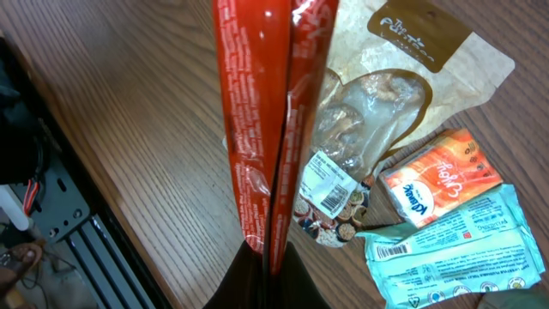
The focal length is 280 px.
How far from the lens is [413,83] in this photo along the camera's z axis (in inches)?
8.71

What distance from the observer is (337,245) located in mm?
246

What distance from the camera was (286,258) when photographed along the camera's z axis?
7.6 cm

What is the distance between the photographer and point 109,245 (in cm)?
30.4

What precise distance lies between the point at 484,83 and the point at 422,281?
16.9 cm

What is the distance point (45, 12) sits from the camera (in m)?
0.335

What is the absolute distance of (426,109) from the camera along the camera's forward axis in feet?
0.745

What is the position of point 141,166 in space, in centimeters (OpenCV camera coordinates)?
(-14.6, 1.5, 31.0)

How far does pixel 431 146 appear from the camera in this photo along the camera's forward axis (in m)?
0.227

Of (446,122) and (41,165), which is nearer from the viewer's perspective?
(446,122)

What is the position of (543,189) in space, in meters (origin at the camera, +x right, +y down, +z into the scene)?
(0.226, 0.030, 0.229)

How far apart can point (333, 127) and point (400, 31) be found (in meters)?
0.094

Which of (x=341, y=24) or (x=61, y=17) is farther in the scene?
(x=61, y=17)

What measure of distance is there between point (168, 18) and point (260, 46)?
0.281m

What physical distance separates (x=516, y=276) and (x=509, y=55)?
7.00 inches

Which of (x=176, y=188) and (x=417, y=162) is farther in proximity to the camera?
(x=176, y=188)

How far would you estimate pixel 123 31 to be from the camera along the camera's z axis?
0.313m

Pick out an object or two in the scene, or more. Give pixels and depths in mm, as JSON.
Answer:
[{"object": "tan pouch", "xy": [412, 69], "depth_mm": 220}, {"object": "orange sachet", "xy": [442, 175], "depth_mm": 221}, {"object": "red packet", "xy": [268, 129], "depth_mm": 74}, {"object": "barcode", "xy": [330, 190], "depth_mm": 235}, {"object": "pale teal packet", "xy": [455, 245], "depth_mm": 224}]
